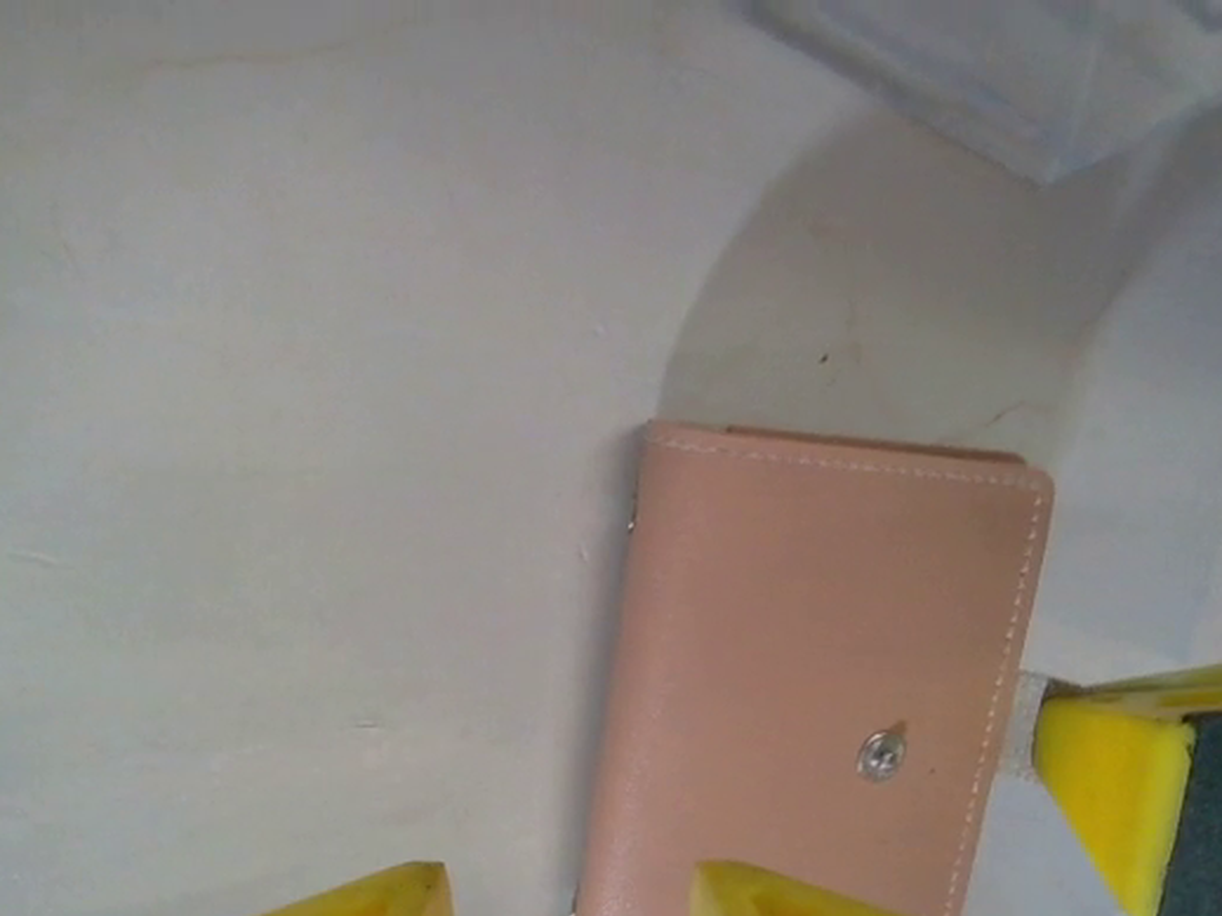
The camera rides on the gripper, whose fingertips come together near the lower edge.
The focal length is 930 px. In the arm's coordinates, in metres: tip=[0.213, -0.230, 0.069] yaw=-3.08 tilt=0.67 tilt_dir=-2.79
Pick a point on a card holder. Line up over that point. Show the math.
Card holder: at (815, 686)
Going straight down, the gripper lands at: (343, 726)
Error right in the picture ≈ 0.073 m
Error up in the picture ≈ -0.004 m
Picture right, in the arm's axes = (cos(yaw), sin(yaw)) = (cos(-3.08), sin(-3.08)) = (-0.998, -0.062)
Picture up, in the arm's axes = (-sin(yaw), cos(yaw)) = (0.062, -0.998)
Move = error right · picture right + error up · picture up = 0.073 · (-0.998, -0.062) + (-0.004) · (0.062, -0.998) = (-0.073, -0.001) m
New position = tip + move = (0.213, -0.230) + (-0.073, -0.001) = (0.140, -0.231) m
Distance to move = √((-0.073)² + (-0.001)²) = 0.073 m
Lined up to begin with (within 0.02 m)? 0.073 ≥ 0.02, so no
